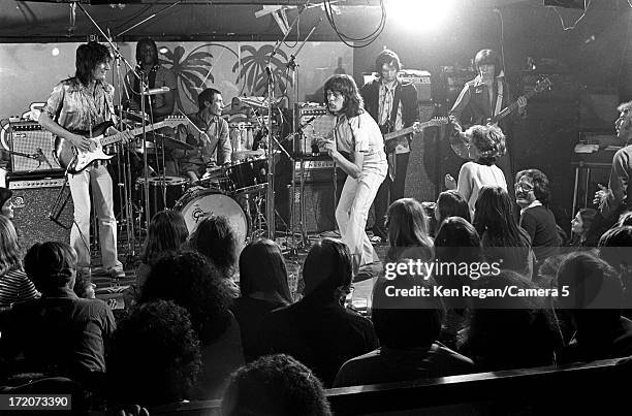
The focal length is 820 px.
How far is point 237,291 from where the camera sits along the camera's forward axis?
12.8ft

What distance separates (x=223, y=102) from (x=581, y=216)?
4.70 metres

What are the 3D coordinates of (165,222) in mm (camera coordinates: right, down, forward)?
(-838, 81, 4551)

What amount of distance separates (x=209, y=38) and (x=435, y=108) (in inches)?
112

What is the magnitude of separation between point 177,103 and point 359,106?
3515 millimetres

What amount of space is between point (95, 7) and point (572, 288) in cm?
756

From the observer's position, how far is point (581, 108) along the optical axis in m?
9.93

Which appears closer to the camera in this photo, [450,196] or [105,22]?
[450,196]

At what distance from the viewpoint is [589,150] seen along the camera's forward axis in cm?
948

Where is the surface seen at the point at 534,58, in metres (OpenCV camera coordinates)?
(2.71, -1.86, 10.12)

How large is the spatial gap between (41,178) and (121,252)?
106 cm

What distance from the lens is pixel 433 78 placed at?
394 inches

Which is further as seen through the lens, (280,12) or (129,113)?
(280,12)

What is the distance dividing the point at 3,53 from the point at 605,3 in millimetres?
7182

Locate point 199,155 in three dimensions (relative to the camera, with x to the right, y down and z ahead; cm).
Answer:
(-124, -56, 873)

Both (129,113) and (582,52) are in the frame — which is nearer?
(129,113)

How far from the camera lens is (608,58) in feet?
33.9

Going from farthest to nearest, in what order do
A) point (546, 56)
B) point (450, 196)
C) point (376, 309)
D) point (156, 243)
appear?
point (546, 56) → point (450, 196) → point (156, 243) → point (376, 309)

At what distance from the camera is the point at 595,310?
2.92 meters

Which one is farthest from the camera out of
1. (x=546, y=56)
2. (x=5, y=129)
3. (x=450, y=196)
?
(x=546, y=56)

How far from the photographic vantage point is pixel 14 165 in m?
8.08

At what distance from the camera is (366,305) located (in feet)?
19.9

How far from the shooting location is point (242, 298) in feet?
11.6
